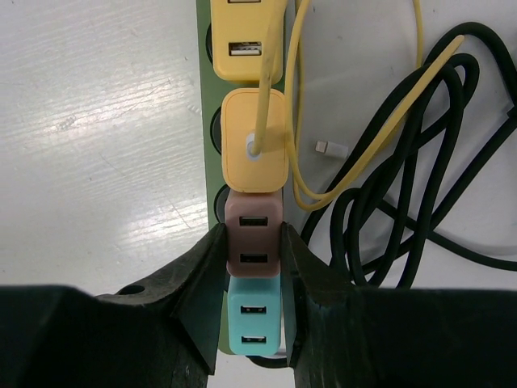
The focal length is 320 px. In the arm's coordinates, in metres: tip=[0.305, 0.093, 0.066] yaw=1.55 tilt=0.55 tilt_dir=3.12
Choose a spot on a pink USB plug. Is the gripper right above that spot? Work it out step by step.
Pink USB plug: pixel (254, 216)
Where the gripper would land: (253, 231)
Offset right in the image ~ 0.000 m
Offset up in the image ~ 0.011 m
Image right, in the arm's axes = (cos(yaw), sin(yaw)) = (cos(1.55), sin(1.55)) = (0.021, 1.000)
Image up, in the arm's axes = (-sin(yaw), cos(yaw)) = (-1.000, 0.021)
Move = offset right * image right + offset up * image up = 0.000 * (0.021, 1.000) + 0.011 * (-1.000, 0.021) = (-0.011, 0.000) m
Goal = tip + move = (0.305, 0.093) + (-0.011, 0.000) = (0.294, 0.093) m
Length of the move = sqrt((-0.011)**2 + 0.000**2) = 0.011 m
Lined up (within 0.02 m)? 0.011 < 0.02, so yes
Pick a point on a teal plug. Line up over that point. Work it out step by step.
Teal plug: pixel (254, 298)
Where the gripper would land: (253, 231)
Offset right in the image ~ 0.000 m
Offset up in the image ~ -0.028 m
Image right, in the arm's axes = (cos(yaw), sin(yaw)) = (cos(1.55), sin(1.55)) = (0.021, 1.000)
Image up, in the arm's axes = (-sin(yaw), cos(yaw)) = (-1.000, 0.021)
Move = offset right * image right + offset up * image up = 0.000 * (0.021, 1.000) + (-0.028) * (-1.000, 0.021) = (0.028, -0.001) m
Goal = tip + move = (0.305, 0.093) + (0.028, -0.001) = (0.333, 0.092) m
Length of the move = sqrt(0.028**2 + (-0.001)**2) = 0.028 m
Lined up before the move (within 0.02 m)? 0.028 >= 0.02, so no
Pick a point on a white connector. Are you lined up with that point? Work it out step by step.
White connector: pixel (333, 149)
Where the gripper would land: (253, 231)
Offset right in the image ~ 0.047 m
Offset up in the image ~ 0.026 m
Image right, in the arm's axes = (cos(yaw), sin(yaw)) = (cos(1.55), sin(1.55)) = (0.021, 1.000)
Image up, in the arm's axes = (-sin(yaw), cos(yaw)) = (-1.000, 0.021)
Move = offset right * image right + offset up * image up = 0.047 * (0.021, 1.000) + 0.026 * (-1.000, 0.021) = (-0.025, 0.048) m
Goal = tip + move = (0.305, 0.093) + (-0.025, 0.048) = (0.280, 0.141) m
Length of the move = sqrt((-0.025)**2 + 0.048**2) = 0.054 m
Lined up (within 0.02 m)? 0.054 >= 0.02, so no
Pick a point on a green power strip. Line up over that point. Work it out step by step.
Green power strip: pixel (214, 88)
Where the gripper would land: (253, 231)
Offset right in the image ~ -0.021 m
Offset up in the image ~ 0.064 m
Image right, in the arm's axes = (cos(yaw), sin(yaw)) = (cos(1.55), sin(1.55)) = (0.021, 1.000)
Image up, in the arm's axes = (-sin(yaw), cos(yaw)) = (-1.000, 0.021)
Move = offset right * image right + offset up * image up = -0.021 * (0.021, 1.000) + 0.064 * (-1.000, 0.021) = (-0.064, -0.020) m
Goal = tip + move = (0.305, 0.093) + (-0.064, -0.020) = (0.241, 0.073) m
Length of the move = sqrt((-0.064)**2 + (-0.020)**2) = 0.067 m
Lined up before the move (within 0.02 m)? 0.067 >= 0.02, so no
